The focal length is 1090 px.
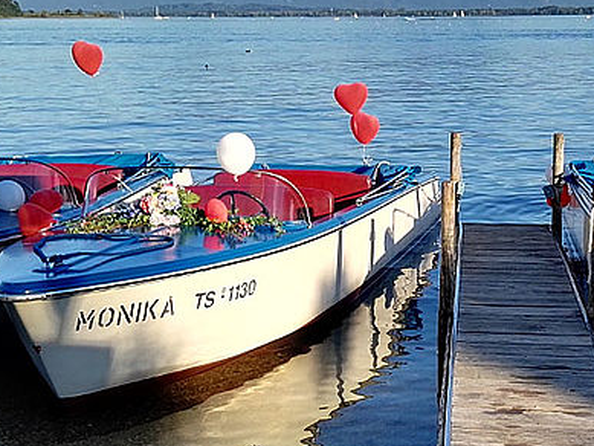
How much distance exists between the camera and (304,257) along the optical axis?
11037 millimetres

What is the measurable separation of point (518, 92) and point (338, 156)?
66.7 feet

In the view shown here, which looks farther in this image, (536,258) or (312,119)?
(312,119)

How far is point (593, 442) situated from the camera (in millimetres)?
7486

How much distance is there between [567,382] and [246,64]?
2510 inches

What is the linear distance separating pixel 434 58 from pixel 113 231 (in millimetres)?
67534

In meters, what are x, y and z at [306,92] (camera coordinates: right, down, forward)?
(0.41, -5.69, 47.88)

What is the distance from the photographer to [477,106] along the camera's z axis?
4046 cm

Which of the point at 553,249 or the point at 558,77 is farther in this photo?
the point at 558,77

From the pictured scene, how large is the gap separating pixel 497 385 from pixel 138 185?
6.69 m

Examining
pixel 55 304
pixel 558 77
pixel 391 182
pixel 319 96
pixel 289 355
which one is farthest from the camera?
pixel 558 77

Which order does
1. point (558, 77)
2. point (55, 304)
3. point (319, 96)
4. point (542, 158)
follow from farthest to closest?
point (558, 77) → point (319, 96) → point (542, 158) → point (55, 304)

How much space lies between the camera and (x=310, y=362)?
1127 cm

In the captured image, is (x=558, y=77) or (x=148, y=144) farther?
(x=558, y=77)

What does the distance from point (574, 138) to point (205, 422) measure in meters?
23.6

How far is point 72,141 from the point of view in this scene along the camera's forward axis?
3216 cm

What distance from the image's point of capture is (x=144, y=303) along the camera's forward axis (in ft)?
30.6

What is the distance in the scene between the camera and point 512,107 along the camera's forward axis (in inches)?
1564

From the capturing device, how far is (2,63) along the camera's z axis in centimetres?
7476

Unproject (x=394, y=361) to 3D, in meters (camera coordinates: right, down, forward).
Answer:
(1.03, 1.45, 11.45)

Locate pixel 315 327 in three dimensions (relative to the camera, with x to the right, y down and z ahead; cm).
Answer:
(21, 117, 1222)

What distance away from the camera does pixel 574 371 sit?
349 inches

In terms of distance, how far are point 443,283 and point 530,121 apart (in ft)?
82.1
